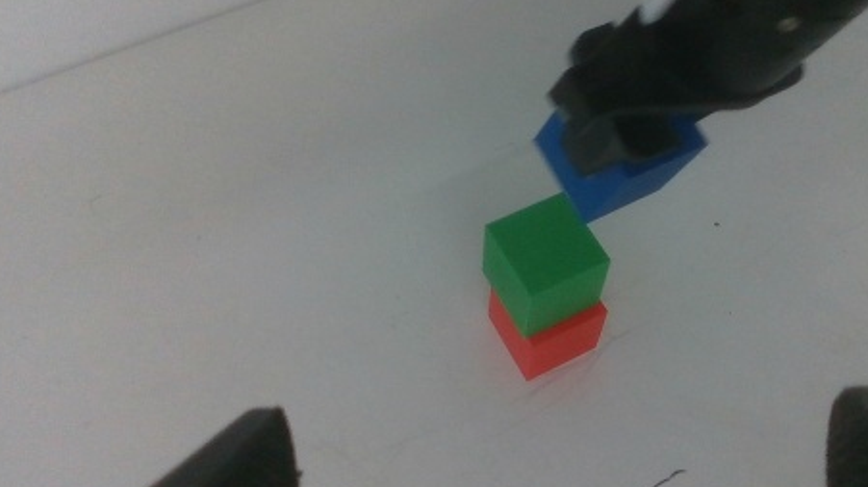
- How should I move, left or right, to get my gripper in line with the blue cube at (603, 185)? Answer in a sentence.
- To reach the blue cube at (603, 185), the hand has to go right.
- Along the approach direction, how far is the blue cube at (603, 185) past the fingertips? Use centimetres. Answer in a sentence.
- Looking down the gripper's axis, the fingertips are behind the blue cube at (603, 185) by 25.4 cm.
